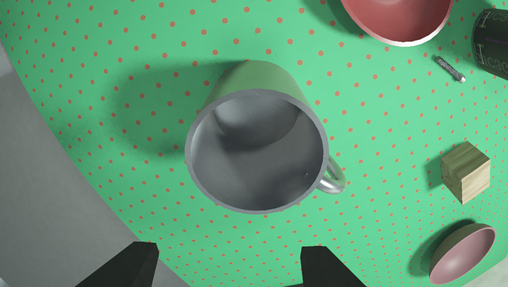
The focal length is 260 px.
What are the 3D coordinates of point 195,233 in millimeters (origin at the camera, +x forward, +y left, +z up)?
(272, 64, -98)

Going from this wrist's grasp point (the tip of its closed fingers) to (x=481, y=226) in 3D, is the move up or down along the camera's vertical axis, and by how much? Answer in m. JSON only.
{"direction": "down", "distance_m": 0.070}

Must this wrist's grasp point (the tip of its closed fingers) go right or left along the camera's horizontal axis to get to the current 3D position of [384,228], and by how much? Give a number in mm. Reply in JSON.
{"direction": "right", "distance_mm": 162}

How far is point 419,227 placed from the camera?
0.28 m

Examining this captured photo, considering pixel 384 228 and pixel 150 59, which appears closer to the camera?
pixel 150 59

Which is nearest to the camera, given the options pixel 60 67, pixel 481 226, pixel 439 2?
pixel 439 2

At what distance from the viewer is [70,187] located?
132.6cm

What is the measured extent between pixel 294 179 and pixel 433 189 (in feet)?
0.67

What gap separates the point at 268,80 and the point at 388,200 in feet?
0.67

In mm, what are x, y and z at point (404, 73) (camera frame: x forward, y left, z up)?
(192, -126, 59)

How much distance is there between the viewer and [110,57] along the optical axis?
0.19 metres

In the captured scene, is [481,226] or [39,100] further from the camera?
[481,226]

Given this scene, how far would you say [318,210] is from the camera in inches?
10.11

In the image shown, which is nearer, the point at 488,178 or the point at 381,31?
the point at 381,31

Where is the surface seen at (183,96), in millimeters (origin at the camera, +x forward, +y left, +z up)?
(203, 56, 37)

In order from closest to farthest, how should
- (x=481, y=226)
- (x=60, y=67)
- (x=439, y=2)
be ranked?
(x=439, y=2) < (x=60, y=67) < (x=481, y=226)

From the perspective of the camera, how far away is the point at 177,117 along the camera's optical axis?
0.21 meters

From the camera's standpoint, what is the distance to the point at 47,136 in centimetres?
117.2

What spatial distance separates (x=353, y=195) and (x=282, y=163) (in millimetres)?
109

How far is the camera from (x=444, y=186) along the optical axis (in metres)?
0.25

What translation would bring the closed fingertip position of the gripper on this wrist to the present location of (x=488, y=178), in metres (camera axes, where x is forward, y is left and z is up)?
(0.107, -0.251, 0.003)

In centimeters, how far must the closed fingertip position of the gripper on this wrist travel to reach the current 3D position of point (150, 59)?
16.2

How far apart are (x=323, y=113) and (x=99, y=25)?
19.8cm

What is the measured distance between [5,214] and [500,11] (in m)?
2.82

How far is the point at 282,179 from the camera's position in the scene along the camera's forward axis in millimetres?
169

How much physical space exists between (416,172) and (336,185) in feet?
0.47

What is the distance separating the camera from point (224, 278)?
12.24 inches
